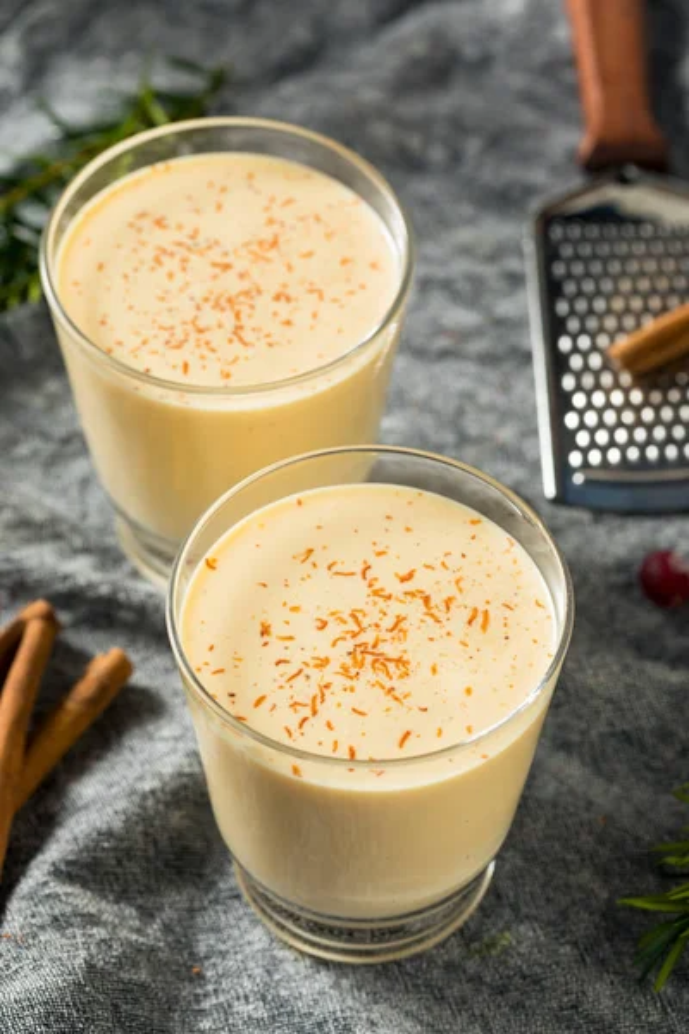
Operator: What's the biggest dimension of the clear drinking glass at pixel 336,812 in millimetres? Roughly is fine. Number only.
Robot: 109
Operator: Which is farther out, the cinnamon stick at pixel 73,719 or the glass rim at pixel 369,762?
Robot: cinnamon stick
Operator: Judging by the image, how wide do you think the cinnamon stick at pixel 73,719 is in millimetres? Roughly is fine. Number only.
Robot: 9
